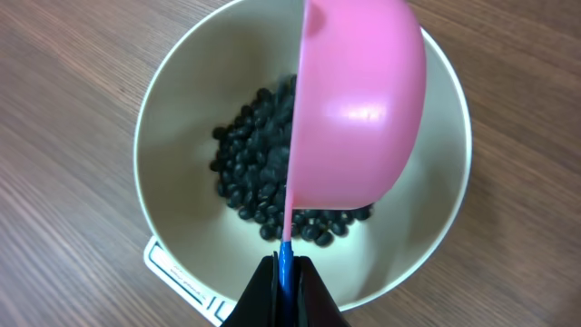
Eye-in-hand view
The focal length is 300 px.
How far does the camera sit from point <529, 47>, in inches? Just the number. 9.0
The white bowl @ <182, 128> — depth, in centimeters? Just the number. 18.6
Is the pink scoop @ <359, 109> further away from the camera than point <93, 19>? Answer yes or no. no
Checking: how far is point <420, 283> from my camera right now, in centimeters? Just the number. 21.6
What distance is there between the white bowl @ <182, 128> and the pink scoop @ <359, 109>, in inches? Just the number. 5.3
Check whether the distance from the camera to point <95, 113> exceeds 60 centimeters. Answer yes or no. no
